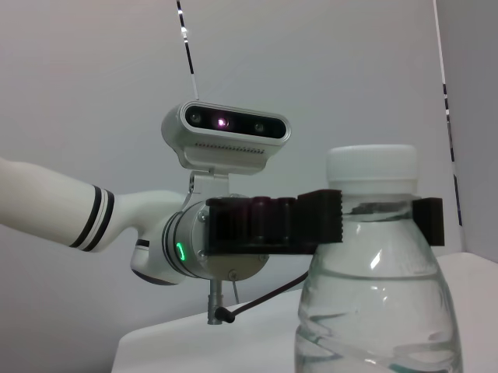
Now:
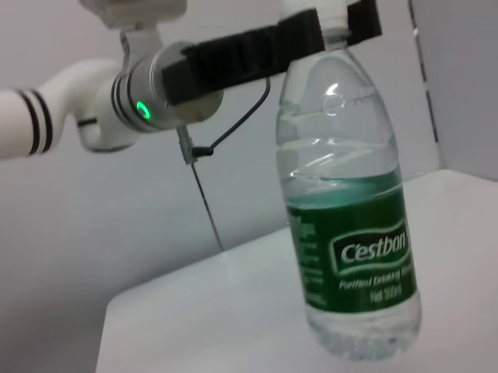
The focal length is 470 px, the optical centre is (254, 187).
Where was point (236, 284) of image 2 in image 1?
[250, 342]
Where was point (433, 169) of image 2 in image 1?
[456, 251]
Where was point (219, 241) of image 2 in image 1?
[235, 295]
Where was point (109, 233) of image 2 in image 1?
[131, 273]
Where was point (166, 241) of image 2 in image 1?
[185, 288]
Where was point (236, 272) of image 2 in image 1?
[251, 329]
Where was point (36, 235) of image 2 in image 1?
[62, 266]
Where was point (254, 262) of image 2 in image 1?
[270, 321]
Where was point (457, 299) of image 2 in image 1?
out of view
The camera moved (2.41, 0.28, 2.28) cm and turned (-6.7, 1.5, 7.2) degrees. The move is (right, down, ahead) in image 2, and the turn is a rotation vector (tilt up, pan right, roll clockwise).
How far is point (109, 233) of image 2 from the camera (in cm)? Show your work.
In image 1: (131, 273)
Lens distortion: small
Without the rotation = (131, 273) rotated by (6.7, -1.5, -7.2) degrees = (128, 233)
Disparity in x = 128 − 109 = 19 px
Pixels from centre = 128 − 254 = -126 px
Depth = (focal length × move right − pixels from centre × move ahead) / disparity = (470 × 2.41 − (-126) × 2.28) / 19 = (1132.7 − (-287.28)) / 19 = 1419.98 / 19 = 74.7 cm
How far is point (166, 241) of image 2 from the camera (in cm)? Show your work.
In image 1: (185, 288)
Lens distortion: small
Without the rotation = (185, 288) rotated by (6.7, -1.5, -7.2) degrees = (183, 241)
Disparity in x = 183 − 166 = 17 px
Pixels from centre = 183 − 254 = -71 px
Depth = (focal length × move right − pixels from centre × move ahead) / disparity = (470 × 2.41 − (-71) × 2.28) / 17 = (1132.7 − (-161.88)) / 17 = 1294.58 / 17 = 76.2 cm
